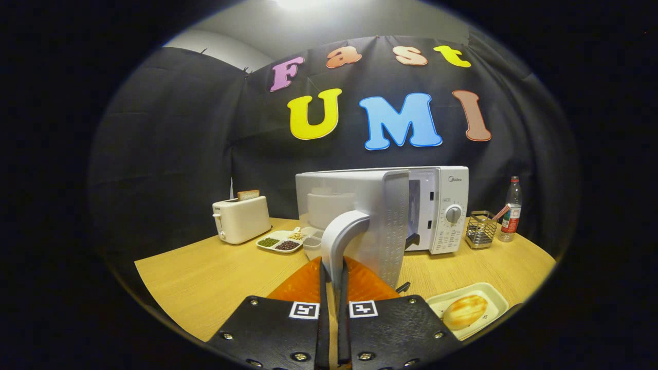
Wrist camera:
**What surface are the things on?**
They are on a light wooden tabletop.

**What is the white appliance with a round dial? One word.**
Microwave

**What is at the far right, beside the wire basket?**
a plastic bottle

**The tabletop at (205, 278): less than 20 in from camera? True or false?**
true

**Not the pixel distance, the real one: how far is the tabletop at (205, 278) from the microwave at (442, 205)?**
22.8 in

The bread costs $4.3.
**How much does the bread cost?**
$4.3

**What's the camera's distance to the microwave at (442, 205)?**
11.7 in

